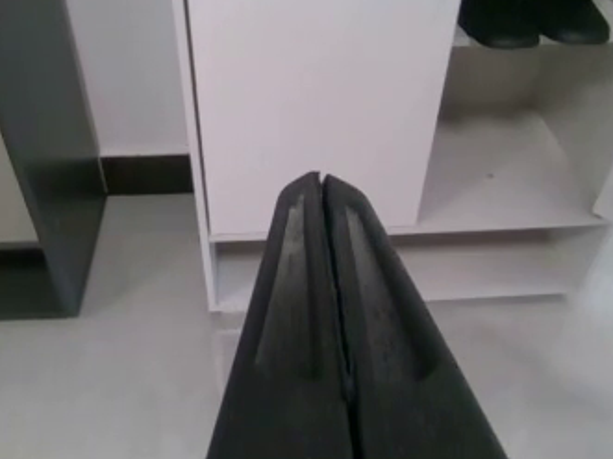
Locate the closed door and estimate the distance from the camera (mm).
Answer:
(319, 47), 450 mm

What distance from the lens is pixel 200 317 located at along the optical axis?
25.05 inches

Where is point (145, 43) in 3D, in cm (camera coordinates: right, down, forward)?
(-18.1, -20.8, 65.5)

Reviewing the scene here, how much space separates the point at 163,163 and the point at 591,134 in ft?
1.606

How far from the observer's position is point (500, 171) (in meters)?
0.646

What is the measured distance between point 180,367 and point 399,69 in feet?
1.152

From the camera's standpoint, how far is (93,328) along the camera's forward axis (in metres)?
0.620

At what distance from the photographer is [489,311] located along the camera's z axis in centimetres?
65.9

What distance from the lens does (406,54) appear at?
46.0 cm

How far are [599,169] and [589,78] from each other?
3.83 inches

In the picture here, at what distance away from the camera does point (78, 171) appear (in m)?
0.649

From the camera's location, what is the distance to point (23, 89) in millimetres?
500

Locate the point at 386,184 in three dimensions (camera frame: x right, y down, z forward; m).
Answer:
(0.070, -0.041, 0.544)

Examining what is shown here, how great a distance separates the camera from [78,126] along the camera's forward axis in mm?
653

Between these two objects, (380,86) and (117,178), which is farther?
(117,178)

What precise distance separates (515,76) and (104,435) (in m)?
0.594

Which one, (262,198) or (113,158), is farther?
(113,158)
